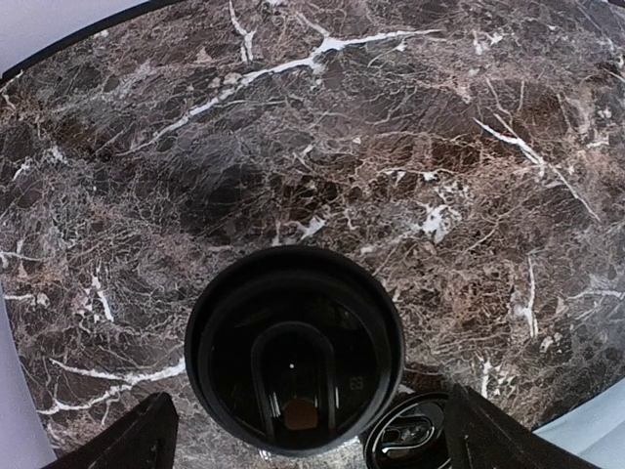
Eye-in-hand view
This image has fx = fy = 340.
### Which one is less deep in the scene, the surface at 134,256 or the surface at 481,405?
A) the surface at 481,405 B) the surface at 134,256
A

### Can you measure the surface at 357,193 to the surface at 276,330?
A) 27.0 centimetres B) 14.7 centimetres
B

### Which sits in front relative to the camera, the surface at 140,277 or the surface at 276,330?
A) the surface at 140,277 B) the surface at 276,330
B

